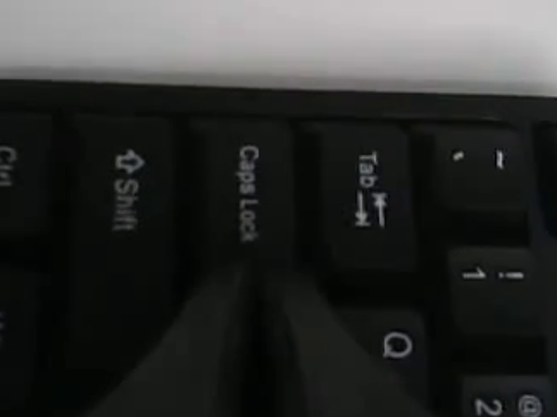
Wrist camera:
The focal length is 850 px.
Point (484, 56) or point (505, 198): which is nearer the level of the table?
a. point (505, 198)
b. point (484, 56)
b
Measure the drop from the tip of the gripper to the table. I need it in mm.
22 millimetres
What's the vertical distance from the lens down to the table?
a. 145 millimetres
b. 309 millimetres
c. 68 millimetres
a
